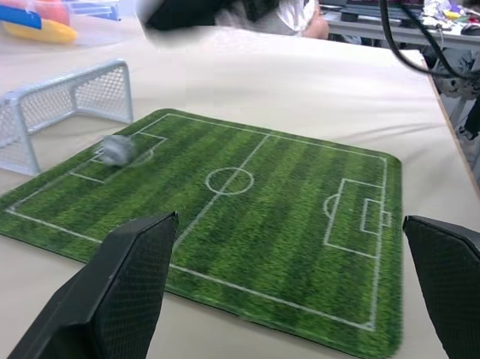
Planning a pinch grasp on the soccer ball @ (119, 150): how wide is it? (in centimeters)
1.9

